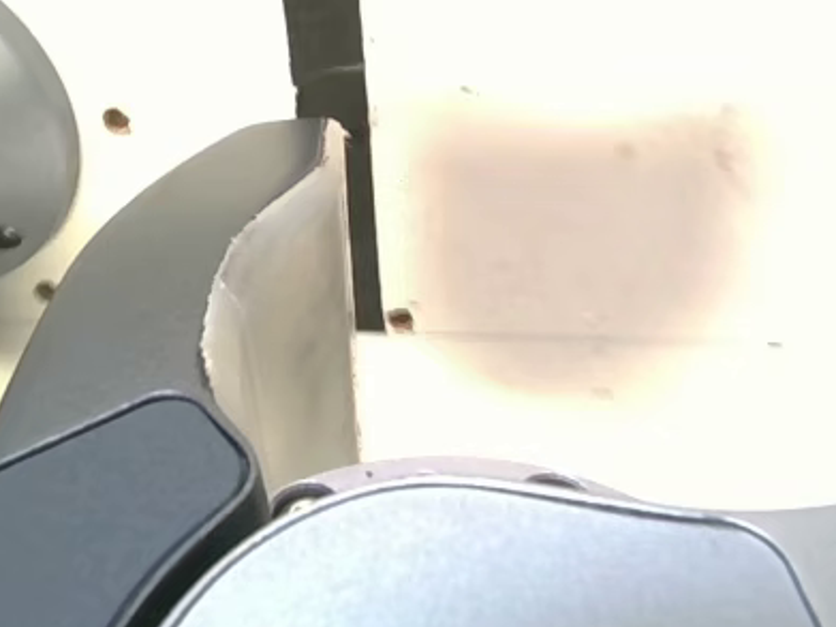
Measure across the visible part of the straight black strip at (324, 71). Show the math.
Actual size ≈ 1.9 cm
Opposite edges: (292, 74), (365, 68)
Size in the image = sqrt((365 - 292)^2 + (74 - 68)^2) = 73 px
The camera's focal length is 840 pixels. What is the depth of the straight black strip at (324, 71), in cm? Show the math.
Depth = focal length * actual size / size in the image = 840 * 1.9 / 73 = 21.9 cm
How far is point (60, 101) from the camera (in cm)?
23.2
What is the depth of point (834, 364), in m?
0.25
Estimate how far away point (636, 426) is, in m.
0.27
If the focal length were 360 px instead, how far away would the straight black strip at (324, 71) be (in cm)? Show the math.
Depth = focal length * actual size / size in the image = 360 * 1.9 / 73 = 9.4 cm
